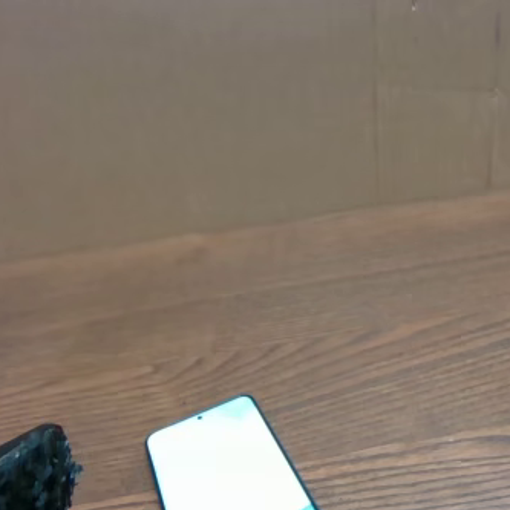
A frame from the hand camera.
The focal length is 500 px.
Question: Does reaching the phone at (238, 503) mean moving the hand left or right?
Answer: Left

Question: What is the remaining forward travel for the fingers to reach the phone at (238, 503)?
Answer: Roughly 120 millimetres

